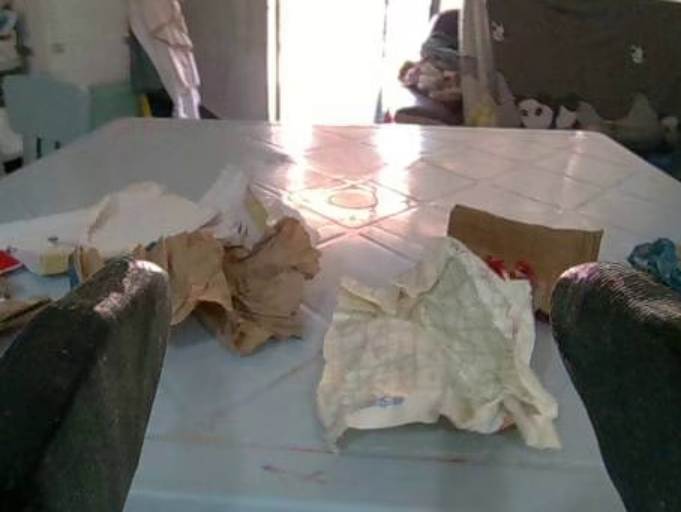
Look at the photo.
1. Which of the two, the surface at <638, 350> or the surface at <518, 431>, is further from the camera?
surface at <518, 431>
2. Which of the two, the surface at <378, 259> or the surface at <312, 397>, is further from the camera?
surface at <378, 259>
3. Which of the two, the surface at <98, 407> or the surface at <603, 368>, is further from the camera?
surface at <603, 368>
